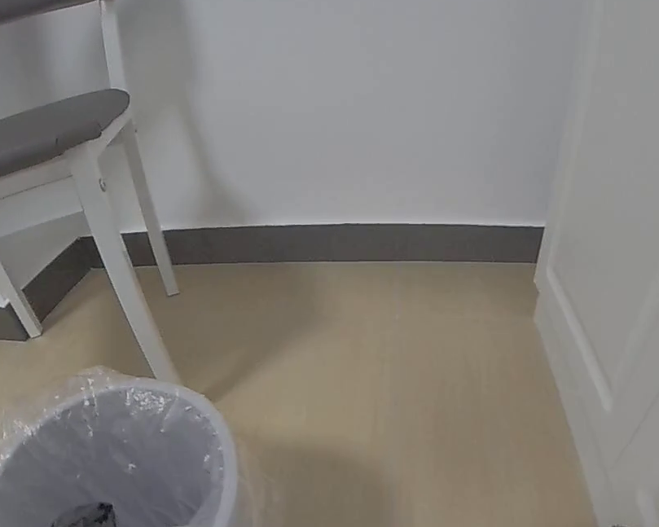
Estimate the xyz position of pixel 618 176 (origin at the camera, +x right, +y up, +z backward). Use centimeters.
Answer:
(30.8, 10.6, -39.3)

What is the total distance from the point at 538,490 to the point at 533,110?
2.205 feet

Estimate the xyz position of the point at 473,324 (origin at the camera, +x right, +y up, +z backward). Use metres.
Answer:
(0.267, -0.111, -0.750)

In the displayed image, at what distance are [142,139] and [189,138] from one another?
0.366 ft

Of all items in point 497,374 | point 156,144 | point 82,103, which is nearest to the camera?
point 82,103

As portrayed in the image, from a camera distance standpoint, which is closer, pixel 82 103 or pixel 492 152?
pixel 82 103

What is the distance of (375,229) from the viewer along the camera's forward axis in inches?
36.48

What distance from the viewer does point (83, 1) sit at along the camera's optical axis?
2.029 ft

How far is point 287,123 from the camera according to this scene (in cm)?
83.7

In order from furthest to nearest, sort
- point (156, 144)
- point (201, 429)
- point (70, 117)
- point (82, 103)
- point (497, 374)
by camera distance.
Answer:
point (156, 144) > point (497, 374) > point (82, 103) > point (70, 117) > point (201, 429)

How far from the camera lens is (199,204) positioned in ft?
3.138

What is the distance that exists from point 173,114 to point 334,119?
1.093ft

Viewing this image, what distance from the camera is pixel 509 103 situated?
0.741m

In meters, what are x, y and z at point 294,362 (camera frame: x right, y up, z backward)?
(-0.062, -0.167, -0.710)

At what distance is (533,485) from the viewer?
0.456m

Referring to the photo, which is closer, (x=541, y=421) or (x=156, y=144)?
(x=541, y=421)

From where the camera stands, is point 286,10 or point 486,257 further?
point 486,257

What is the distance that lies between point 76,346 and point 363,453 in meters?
0.639

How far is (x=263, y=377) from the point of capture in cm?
68.6

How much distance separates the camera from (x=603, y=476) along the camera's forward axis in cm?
38.8

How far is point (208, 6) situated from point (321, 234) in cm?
51.1

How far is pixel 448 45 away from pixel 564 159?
315 millimetres

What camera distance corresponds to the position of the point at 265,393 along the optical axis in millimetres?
655
